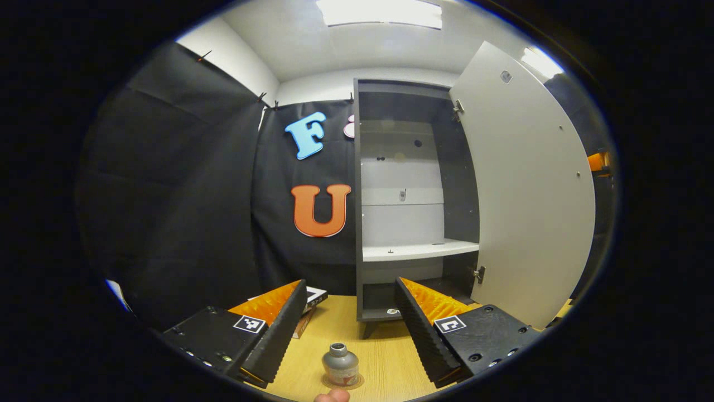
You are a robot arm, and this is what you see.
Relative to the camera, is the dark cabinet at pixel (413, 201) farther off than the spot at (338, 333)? Yes
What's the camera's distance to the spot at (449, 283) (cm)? 52.2 centimeters
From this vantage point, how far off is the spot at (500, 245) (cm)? 31.0 centimeters
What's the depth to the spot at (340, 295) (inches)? 30.5 inches
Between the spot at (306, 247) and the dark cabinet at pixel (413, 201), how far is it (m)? 0.543 meters
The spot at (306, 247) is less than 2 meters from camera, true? Yes
